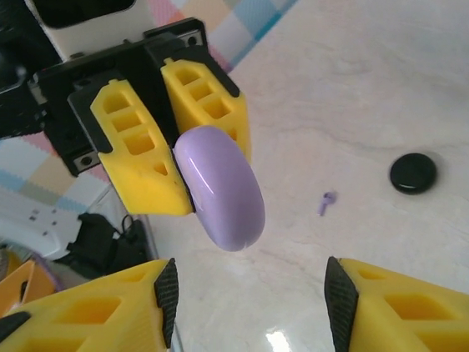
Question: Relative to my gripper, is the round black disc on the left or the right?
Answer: right

